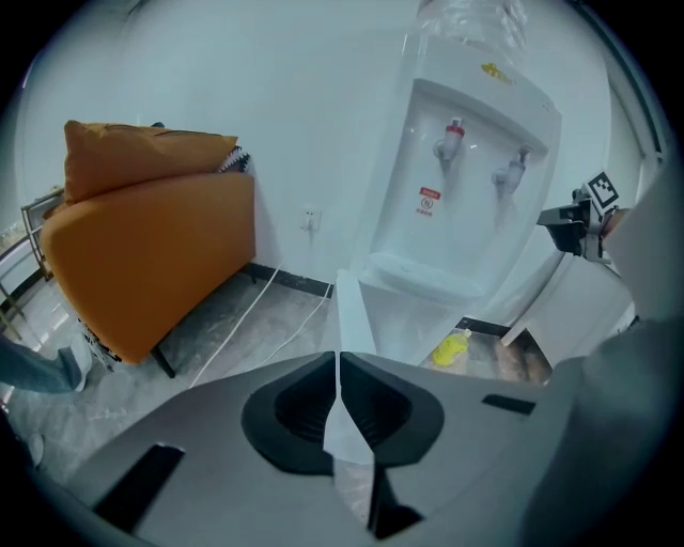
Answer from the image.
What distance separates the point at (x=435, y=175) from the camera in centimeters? ~21.4 centimetres
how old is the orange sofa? can't tell its age from a photo.
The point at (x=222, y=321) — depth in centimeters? ~58.1 centimetres
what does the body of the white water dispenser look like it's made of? plastic, by the look of it
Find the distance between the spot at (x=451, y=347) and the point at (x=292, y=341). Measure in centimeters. ~61.8 centimetres
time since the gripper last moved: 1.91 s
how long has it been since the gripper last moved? 1.91 s
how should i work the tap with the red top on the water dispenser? hold a cup under it first and go slowly, since red often means hot water.
